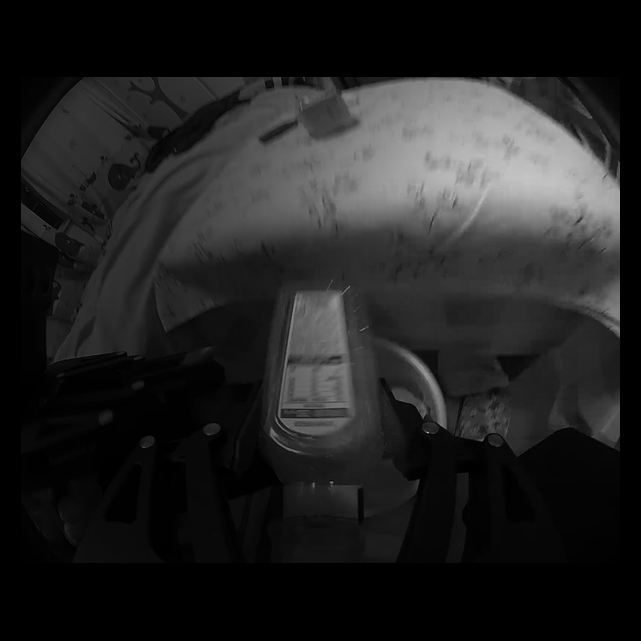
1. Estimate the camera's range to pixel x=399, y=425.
77 mm
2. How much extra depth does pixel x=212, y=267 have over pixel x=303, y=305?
40 mm
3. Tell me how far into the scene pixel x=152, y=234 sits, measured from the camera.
242 mm
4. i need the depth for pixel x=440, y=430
72 mm
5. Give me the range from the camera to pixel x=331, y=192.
121 mm
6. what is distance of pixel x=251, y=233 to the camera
140 mm
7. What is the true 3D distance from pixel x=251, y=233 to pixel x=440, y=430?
153 mm
